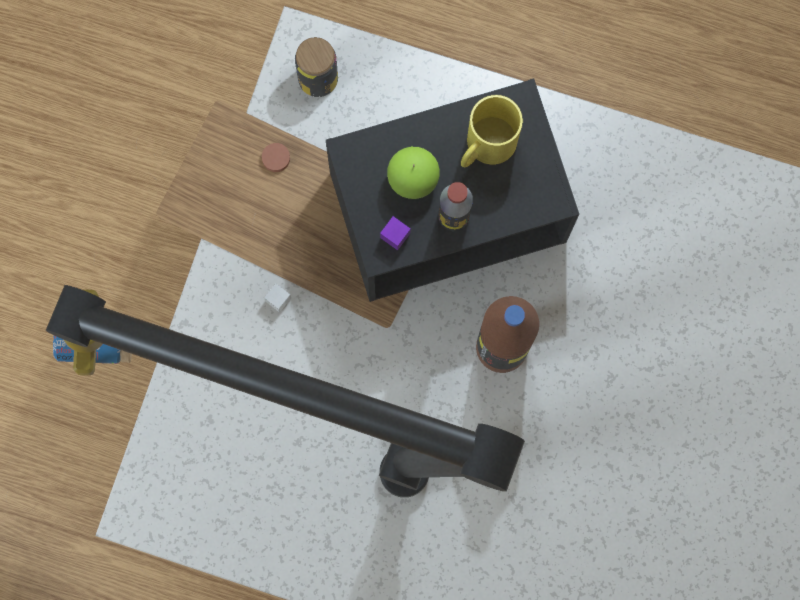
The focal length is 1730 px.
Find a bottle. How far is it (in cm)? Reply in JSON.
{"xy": [507, 334], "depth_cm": 266.0}
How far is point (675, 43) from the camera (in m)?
3.890
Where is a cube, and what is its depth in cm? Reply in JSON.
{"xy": [395, 233], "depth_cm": 271.2}
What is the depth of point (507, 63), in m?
3.880
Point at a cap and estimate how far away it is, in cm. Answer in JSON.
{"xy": [276, 157], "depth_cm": 297.1}
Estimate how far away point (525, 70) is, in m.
3.877
